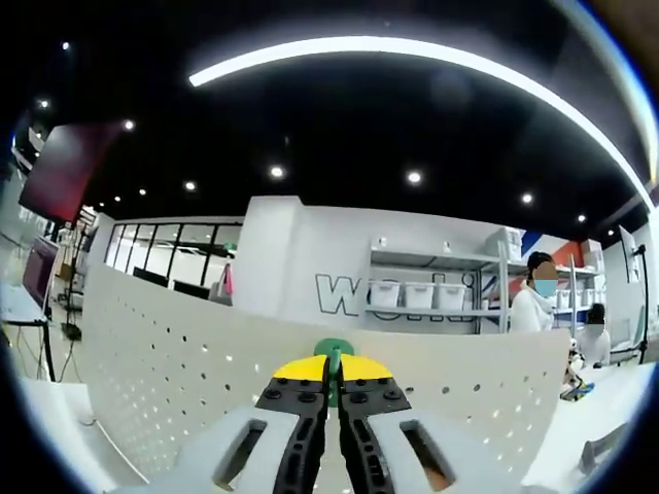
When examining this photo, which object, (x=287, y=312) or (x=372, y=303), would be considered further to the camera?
(x=287, y=312)

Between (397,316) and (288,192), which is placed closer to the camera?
(397,316)

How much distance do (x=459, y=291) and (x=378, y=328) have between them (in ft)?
3.274

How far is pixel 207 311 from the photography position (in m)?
0.151

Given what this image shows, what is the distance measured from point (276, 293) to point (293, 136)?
6.039 ft

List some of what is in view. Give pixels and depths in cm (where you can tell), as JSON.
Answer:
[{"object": "long curved ceiling strip", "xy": [412, 51]}, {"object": "small green hook", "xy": [334, 350], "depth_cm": 12.3}]

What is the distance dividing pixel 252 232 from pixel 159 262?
2.985m

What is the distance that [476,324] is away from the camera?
215.7 centimetres

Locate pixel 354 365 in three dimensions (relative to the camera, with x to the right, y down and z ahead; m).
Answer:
(0.011, 0.055, 0.098)

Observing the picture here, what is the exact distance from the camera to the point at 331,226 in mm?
2854

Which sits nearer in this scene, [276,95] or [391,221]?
[276,95]

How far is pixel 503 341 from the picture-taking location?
11.3cm

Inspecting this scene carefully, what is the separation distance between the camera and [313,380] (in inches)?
3.19

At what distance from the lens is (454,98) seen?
4.483 feet

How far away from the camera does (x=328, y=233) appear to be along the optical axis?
2828mm

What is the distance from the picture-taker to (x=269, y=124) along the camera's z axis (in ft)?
6.829

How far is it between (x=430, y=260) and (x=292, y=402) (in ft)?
7.814

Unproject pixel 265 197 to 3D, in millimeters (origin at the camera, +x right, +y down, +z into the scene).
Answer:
(-934, -797, 2845)
